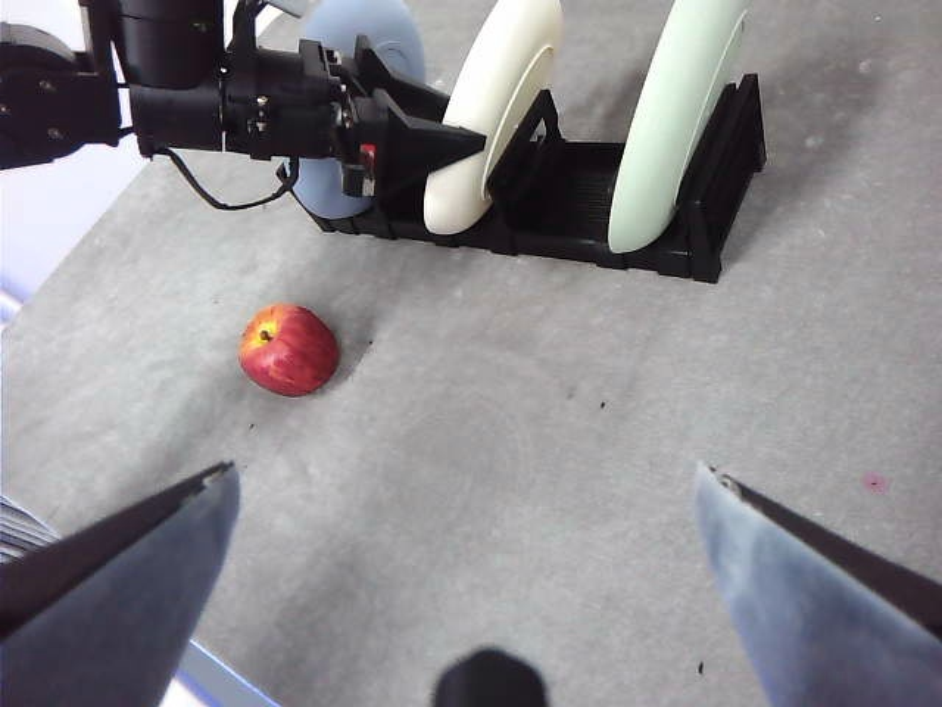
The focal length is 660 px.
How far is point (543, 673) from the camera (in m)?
0.362
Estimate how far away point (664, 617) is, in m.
0.355
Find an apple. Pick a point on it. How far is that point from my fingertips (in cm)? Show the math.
Where the fingertips would meet: pixel (482, 479), depth ≈ 13.4 cm
Apple: pixel (289, 354), depth ≈ 50.4 cm
Ahead = object depth - fingertip depth = 50.4 - 13.4 = 37.0 cm
Right of the fingertips ≈ -14.7 cm
Down from the fingertips ≈ -2.4 cm
Distance = √(ahead² + right² + down²) = √(37.0² + (-14.7)² + (-2.4)²) = 39.9 cm
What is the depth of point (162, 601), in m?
0.100
